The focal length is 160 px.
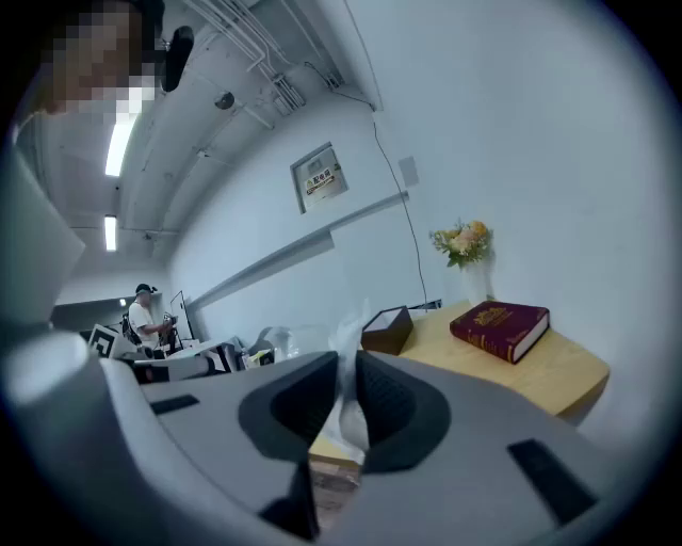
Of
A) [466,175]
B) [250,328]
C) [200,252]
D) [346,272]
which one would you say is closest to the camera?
[466,175]

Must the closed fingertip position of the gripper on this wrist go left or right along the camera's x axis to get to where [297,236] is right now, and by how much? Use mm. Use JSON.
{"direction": "left", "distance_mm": 402}

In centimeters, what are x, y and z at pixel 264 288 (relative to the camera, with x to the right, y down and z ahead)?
(-91.3, 19.9, 173.6)

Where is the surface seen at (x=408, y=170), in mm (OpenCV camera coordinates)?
(440, -690, 948)

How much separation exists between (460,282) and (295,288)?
1.410m

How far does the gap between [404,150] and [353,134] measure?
0.545 meters

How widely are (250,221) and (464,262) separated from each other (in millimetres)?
1933

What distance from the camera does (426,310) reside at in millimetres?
955

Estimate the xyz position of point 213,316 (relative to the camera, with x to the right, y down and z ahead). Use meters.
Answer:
(-2.249, 0.776, 2.275)

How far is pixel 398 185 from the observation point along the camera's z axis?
3.429 ft

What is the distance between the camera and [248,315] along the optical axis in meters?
1.884

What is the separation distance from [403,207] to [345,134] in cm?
85.7

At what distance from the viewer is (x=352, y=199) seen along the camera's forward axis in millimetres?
1178

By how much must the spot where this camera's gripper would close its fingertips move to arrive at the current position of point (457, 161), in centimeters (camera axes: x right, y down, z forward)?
(42.0, -45.2, 33.8)

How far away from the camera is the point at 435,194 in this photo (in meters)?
0.808

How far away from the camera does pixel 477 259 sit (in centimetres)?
45.7

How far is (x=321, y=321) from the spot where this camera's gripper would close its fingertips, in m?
1.455

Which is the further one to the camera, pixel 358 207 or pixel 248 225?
pixel 248 225

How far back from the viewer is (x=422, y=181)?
93.3 cm

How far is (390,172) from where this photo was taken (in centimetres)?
105.9

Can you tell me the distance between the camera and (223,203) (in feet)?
6.102

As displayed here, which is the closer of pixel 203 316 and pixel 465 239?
pixel 465 239

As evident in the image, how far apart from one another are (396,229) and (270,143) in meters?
1.812

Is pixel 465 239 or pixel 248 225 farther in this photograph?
pixel 248 225

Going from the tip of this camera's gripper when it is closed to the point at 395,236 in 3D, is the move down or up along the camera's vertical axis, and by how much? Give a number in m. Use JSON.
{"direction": "up", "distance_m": 0.307}

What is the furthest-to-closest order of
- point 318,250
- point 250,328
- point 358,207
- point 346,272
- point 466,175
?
point 250,328
point 318,250
point 346,272
point 358,207
point 466,175

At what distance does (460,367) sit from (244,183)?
2.440 metres
